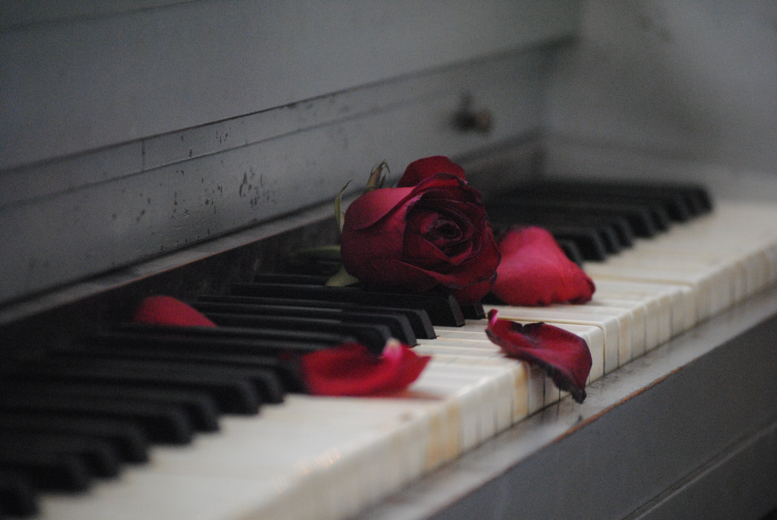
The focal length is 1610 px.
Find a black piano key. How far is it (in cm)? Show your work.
Pixel: (226, 337)
Endpoints: (81, 340), (354, 340)
Apparent size = 354 - 81 = 273 px
Real size: about 8.2 cm
Depth = focal length * real size / apparent size = 1610 * 8.2 / 273 = 48.4 cm
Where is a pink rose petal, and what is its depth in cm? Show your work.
Pixel: (545, 351)
Endpoints: (488, 319), (587, 375)
Apparent size = sqrt((587 - 488)^2 + (375 - 319)^2) = 114 px
Real size: about 3.6 cm
Depth = focal length * real size / apparent size = 1610 * 3.6 / 114 = 50.8 cm
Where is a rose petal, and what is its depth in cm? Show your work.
Pixel: (361, 369)
Endpoints: (304, 372), (425, 366)
Apparent size = sqrt((425 - 304)^2 + (372 - 366)^2) = 121 px
Real size: about 3.5 cm
Depth = focal length * real size / apparent size = 1610 * 3.5 / 121 = 46.6 cm
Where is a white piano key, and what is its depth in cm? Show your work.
Pixel: (574, 329)
Endpoints: (419, 340), (604, 347)
Apparent size = sqrt((604 - 419)^2 + (347 - 340)^2) = 185 px
Real size: about 6.1 cm
Depth = focal length * real size / apparent size = 1610 * 6.1 / 185 = 53.1 cm
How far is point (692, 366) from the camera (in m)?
0.560
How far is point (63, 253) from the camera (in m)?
0.501
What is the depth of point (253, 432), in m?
0.430
